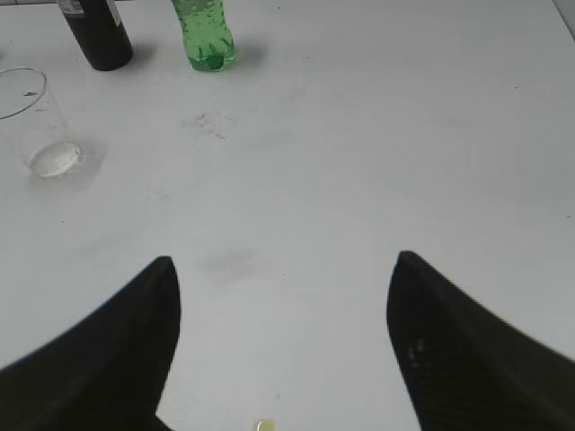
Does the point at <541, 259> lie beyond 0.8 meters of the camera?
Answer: no
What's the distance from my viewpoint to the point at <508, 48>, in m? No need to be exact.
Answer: about 0.53 meters
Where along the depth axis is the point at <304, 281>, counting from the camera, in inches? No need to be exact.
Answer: about 14 inches
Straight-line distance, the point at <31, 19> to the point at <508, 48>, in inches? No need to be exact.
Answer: about 26 inches
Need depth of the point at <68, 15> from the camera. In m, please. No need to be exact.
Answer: about 0.51 meters
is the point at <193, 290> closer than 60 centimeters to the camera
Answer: yes
